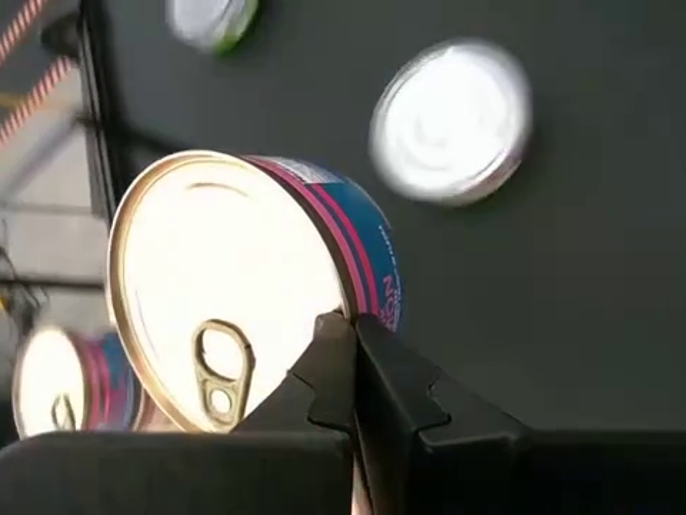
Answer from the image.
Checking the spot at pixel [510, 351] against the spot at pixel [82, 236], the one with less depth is the spot at pixel [510, 351].
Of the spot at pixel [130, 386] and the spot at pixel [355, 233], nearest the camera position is the spot at pixel [355, 233].
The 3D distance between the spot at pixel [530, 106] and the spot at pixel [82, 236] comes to 210.1 centimetres.
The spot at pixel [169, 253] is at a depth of 13.6 centimetres.
